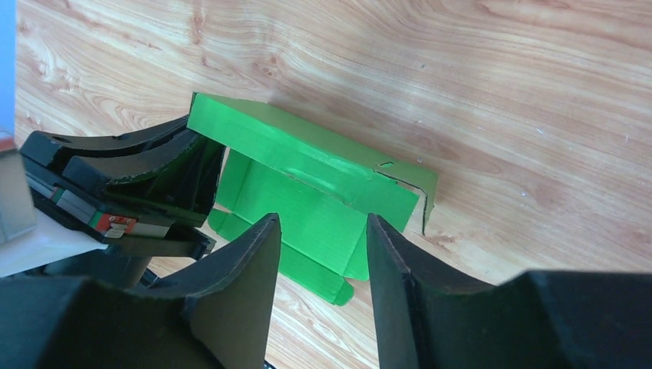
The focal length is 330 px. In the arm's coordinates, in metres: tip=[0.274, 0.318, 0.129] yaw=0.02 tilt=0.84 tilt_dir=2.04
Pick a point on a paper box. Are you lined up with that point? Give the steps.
Paper box: at (307, 181)
Going straight down, the gripper lands at: (383, 186)
Gap right in the picture: about -0.016 m
Gap up in the picture: about 0.014 m
Picture right, in the arm's axes = (cos(yaw), sin(yaw)) = (cos(0.02), sin(0.02)) = (1.000, 0.020)
Picture up, in the arm's axes = (-sin(yaw), cos(yaw)) = (-0.020, 1.000)
Move = gap right * picture right + gap up * picture up = -0.016 * (1.000, 0.020) + 0.014 * (-0.020, 1.000) = (-0.016, 0.014) m
Goal = tip + move = (0.274, 0.318) + (-0.016, 0.014) = (0.258, 0.332) m
Length of the move = sqrt((-0.016)^2 + 0.014^2) = 0.021 m
Lined up (within 0.02 m)? 0.021 >= 0.02, so no
